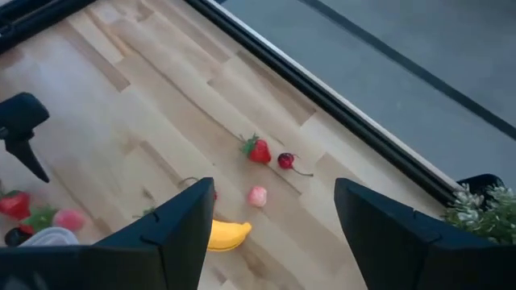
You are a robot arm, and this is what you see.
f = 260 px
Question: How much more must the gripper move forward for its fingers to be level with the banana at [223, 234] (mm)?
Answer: Around 161 mm.

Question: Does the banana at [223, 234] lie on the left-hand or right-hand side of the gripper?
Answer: Left.

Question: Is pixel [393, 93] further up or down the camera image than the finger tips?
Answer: Up.

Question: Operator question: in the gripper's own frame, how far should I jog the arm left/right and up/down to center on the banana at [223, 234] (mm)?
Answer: 50 mm left; 156 mm down.

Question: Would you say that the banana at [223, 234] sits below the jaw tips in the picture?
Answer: Yes.

